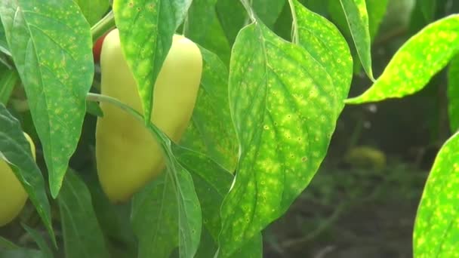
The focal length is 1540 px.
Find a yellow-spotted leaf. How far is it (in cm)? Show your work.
Pixel: (212, 115)
Edges: (211, 52), (217, 162)
Apparent span = √((217 - 211)² + (162 - 52)²) = 110 px
True span ≈ 7.0 cm
Depth = focal length · true span / apparent span = 1540 · 7.0 / 110 = 98.0 cm
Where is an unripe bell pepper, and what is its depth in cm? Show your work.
Pixel: (129, 133)
Edges: (109, 199), (176, 35)
Apparent span = √((176 - 109)² + (199 - 35)²) = 177 px
True span ≈ 10.5 cm
Depth = focal length · true span / apparent span = 1540 · 10.5 / 177 = 91.4 cm
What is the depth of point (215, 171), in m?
0.94
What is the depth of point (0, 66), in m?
0.93
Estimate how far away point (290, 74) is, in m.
0.87
